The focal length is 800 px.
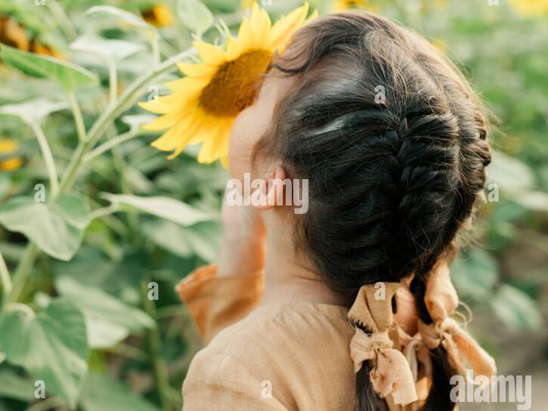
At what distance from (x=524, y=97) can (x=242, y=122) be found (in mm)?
2010

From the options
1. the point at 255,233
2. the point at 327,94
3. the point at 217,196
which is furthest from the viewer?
the point at 217,196

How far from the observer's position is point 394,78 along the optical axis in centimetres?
76

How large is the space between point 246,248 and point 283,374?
0.24 metres

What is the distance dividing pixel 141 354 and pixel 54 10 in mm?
665

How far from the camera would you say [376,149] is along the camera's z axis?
0.75 metres

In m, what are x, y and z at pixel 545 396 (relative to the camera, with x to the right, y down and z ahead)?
(0.78, 0.55, 2.31)

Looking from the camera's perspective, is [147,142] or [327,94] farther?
[147,142]

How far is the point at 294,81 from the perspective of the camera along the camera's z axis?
0.80 metres

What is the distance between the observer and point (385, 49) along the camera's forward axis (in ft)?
2.58

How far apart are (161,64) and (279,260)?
9.4 inches

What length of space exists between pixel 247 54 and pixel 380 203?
0.70 ft

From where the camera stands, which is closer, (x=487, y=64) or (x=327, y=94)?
(x=327, y=94)

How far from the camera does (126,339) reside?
93.3 inches

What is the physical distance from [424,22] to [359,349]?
186 cm

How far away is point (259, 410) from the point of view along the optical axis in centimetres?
75

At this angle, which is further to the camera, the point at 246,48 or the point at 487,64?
the point at 487,64

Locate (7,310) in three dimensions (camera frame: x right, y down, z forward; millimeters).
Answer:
(-330, 130, 989)

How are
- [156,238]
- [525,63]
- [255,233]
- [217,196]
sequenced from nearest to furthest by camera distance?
[255,233] → [156,238] → [217,196] → [525,63]

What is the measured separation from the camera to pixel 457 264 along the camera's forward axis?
6.13ft

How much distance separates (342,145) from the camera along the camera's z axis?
749mm

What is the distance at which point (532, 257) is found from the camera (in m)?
3.07

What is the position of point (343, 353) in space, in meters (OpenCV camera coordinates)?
(0.07, 0.15, 0.81)
